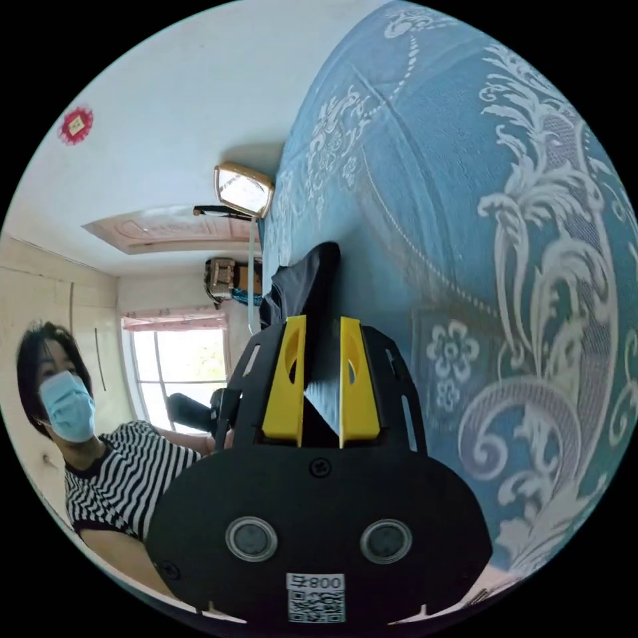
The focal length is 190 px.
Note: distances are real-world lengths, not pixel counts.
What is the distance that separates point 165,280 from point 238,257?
161.6 cm

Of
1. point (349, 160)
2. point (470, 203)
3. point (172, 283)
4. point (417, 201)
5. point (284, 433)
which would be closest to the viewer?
point (284, 433)

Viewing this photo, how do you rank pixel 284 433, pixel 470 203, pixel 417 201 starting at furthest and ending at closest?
pixel 417 201
pixel 470 203
pixel 284 433

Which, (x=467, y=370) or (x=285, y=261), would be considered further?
(x=285, y=261)

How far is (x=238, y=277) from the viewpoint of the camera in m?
2.503

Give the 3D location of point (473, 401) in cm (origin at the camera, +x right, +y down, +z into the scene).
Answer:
(10.3, 5.2, 9.6)

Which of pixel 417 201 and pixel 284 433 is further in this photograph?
pixel 417 201

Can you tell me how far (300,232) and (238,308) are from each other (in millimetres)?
3104

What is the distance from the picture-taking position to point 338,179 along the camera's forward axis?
0.851 feet

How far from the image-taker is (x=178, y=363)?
2964mm

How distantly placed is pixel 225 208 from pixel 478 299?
5.398ft

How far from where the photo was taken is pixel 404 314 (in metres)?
0.161

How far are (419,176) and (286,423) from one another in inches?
8.30

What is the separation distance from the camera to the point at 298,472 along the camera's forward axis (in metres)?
0.043

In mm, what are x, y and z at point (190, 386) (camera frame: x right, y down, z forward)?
(-2672, 1253, 3114)

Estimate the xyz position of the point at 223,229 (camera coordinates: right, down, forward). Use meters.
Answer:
(-1.081, -1.032, 1.728)

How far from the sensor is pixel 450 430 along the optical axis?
10.8cm

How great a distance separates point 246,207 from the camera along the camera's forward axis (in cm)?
105.8

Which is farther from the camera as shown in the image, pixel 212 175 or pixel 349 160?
pixel 212 175

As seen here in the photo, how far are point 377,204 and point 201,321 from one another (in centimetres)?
350.8

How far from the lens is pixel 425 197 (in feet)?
0.413

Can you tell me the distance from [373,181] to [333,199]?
11.3 cm

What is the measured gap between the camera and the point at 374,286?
20.0cm
